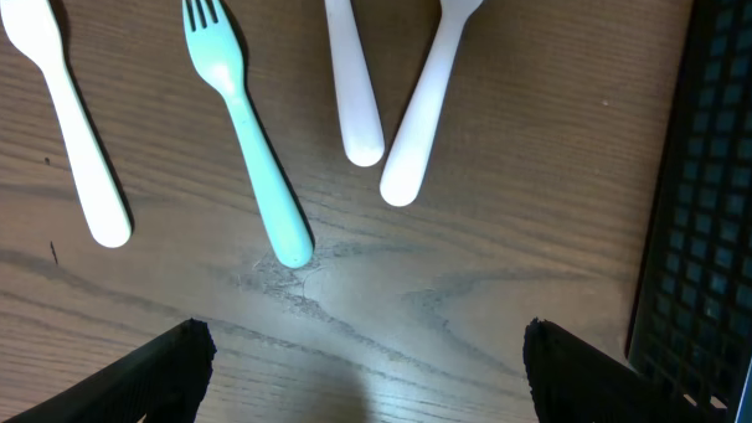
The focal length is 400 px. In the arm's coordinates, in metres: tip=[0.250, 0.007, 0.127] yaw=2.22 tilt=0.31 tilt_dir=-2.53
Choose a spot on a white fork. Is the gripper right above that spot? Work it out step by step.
White fork: at (26, 9)
Spot straight below the gripper: (360, 224)
Offset right in the image: about -0.172 m
Offset up in the image: about 0.114 m
Image right, in the arm's axes = (cos(yaw), sin(yaw)) = (cos(2.22), sin(2.22)) = (-0.605, 0.797)
Image up, in the arm's axes = (-sin(yaw), cos(yaw)) = (-0.797, -0.605)
Move = offset right * image right + offset up * image up = -0.172 * (-0.605, 0.797) + 0.114 * (-0.797, -0.605) = (0.013, -0.206) m
Goal = tip + move = (0.250, 0.007) + (0.013, -0.206) = (0.263, -0.199) m
Length of the move = sqrt(0.013^2 + (-0.206)^2) = 0.206 m
Lined up (within 0.02 m)? 0.206 >= 0.02, so no
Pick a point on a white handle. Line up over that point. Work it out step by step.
White handle: at (359, 118)
Spot straight below the gripper: (360, 224)
Offset right in the image: about -0.001 m
Offset up in the image: about 0.060 m
Image right, in the arm's axes = (cos(yaw), sin(yaw)) = (cos(2.22), sin(2.22)) = (-0.605, 0.797)
Image up, in the arm's axes = (-sin(yaw), cos(yaw)) = (-0.797, -0.605)
Move = offset right * image right + offset up * image up = -0.001 * (-0.605, 0.797) + 0.060 * (-0.797, -0.605) = (-0.047, -0.037) m
Goal = tip + move = (0.250, 0.007) + (-0.047, -0.037) = (0.203, -0.030) m
Length of the move = sqrt((-0.047)^2 + (-0.037)^2) = 0.060 m
Already lined up (within 0.02 m)? 0.060 >= 0.02, so no
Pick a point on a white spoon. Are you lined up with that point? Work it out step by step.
White spoon: at (398, 175)
Spot straight below the gripper: (360, 224)
Offset right in the image: about 0.021 m
Offset up in the image: about 0.029 m
Image right, in the arm's axes = (cos(yaw), sin(yaw)) = (cos(2.22), sin(2.22)) = (-0.605, 0.797)
Image up, in the arm's axes = (-sin(yaw), cos(yaw)) = (-0.797, -0.605)
Move = offset right * image right + offset up * image up = 0.021 * (-0.605, 0.797) + 0.029 * (-0.797, -0.605) = (-0.036, -0.001) m
Goal = tip + move = (0.250, 0.007) + (-0.036, -0.001) = (0.214, 0.006) m
Length of the move = sqrt((-0.036)^2 + (-0.001)^2) = 0.036 m
Lined up (within 0.02 m)? 0.036 >= 0.02, so no
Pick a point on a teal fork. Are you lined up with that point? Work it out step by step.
Teal fork: at (214, 46)
Spot straight below the gripper: (360, 224)
Offset right in the image: about -0.076 m
Offset up in the image: about 0.095 m
Image right, in the arm's axes = (cos(yaw), sin(yaw)) = (cos(2.22), sin(2.22)) = (-0.605, 0.797)
Image up, in the arm's axes = (-sin(yaw), cos(yaw)) = (-0.797, -0.605)
Move = offset right * image right + offset up * image up = -0.076 * (-0.605, 0.797) + 0.095 * (-0.797, -0.605) = (-0.030, -0.118) m
Goal = tip + move = (0.250, 0.007) + (-0.030, -0.118) = (0.220, -0.111) m
Length of the move = sqrt((-0.030)^2 + (-0.118)^2) = 0.122 m
Lined up (within 0.02 m)? 0.122 >= 0.02, so no
